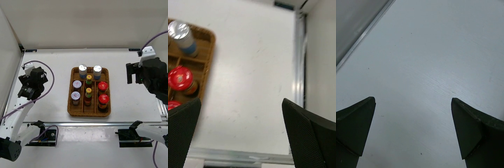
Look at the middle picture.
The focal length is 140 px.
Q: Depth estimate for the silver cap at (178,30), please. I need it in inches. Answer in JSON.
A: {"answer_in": 14.7}
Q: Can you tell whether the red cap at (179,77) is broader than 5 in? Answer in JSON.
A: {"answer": false}
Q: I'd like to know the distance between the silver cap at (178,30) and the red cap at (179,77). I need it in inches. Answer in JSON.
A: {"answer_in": 5.3}
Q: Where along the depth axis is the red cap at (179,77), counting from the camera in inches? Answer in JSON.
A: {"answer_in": 14.2}
